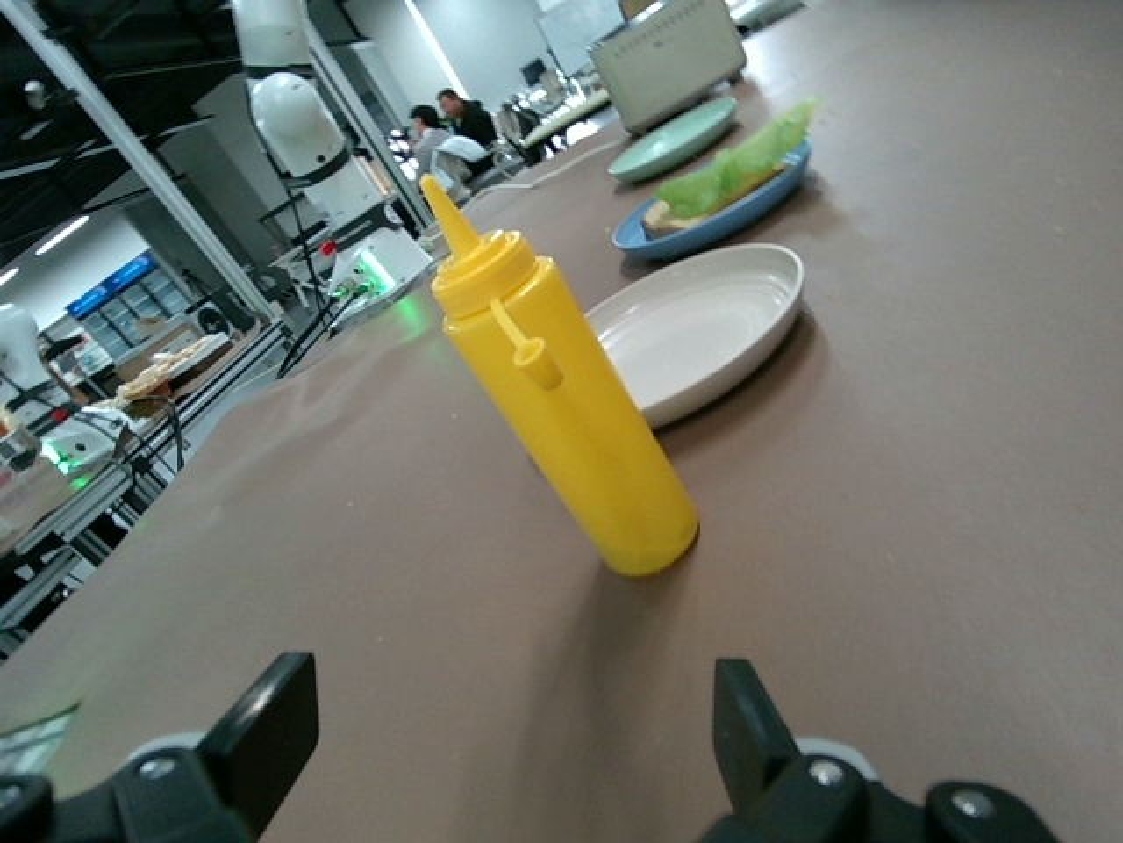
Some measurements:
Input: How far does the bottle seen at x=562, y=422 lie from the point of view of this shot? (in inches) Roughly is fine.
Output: Estimated at 10 in.
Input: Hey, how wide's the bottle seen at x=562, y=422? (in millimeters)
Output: My estimate is 47 mm.
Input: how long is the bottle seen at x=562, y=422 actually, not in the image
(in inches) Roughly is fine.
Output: Best guess, 7 in.
